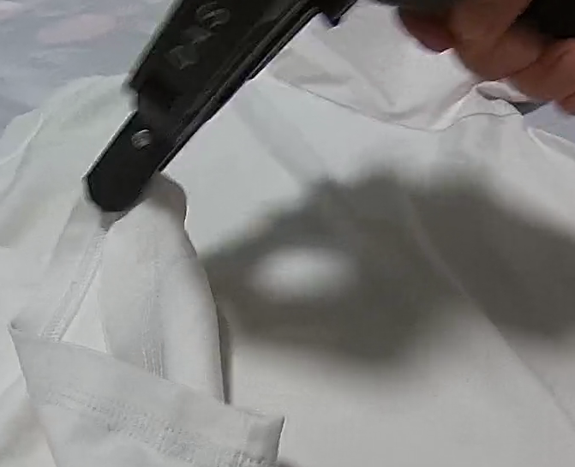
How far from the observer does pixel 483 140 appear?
1.177 ft

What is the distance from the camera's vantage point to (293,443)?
20.8 cm

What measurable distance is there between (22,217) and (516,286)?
238mm

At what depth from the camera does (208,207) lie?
312 mm

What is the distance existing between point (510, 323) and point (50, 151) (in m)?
0.27

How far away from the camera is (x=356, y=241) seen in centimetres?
29.0

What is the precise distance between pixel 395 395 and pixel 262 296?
7.0 cm

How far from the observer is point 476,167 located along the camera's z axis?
0.34 metres

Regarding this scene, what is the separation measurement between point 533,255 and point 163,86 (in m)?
0.20

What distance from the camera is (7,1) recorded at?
0.64m

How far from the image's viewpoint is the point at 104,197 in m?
0.20

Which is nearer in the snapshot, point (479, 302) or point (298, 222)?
point (479, 302)

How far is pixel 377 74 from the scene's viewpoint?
399 mm

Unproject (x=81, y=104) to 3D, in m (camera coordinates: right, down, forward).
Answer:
(-0.131, -0.087, 0.402)

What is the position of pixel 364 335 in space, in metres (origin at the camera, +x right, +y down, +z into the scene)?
(0.030, 0.039, 0.246)

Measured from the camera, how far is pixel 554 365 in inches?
9.24

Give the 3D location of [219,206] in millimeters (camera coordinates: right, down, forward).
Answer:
(-32, -13, 313)

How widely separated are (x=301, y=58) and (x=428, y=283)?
20.1 centimetres

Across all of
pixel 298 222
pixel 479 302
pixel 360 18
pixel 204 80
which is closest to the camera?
pixel 204 80

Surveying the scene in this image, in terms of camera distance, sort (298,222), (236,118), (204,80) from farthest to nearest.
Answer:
(236,118), (298,222), (204,80)

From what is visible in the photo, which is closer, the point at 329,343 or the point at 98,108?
the point at 329,343

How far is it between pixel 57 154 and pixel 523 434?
28.6 centimetres

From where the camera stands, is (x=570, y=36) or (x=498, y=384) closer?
(x=570, y=36)
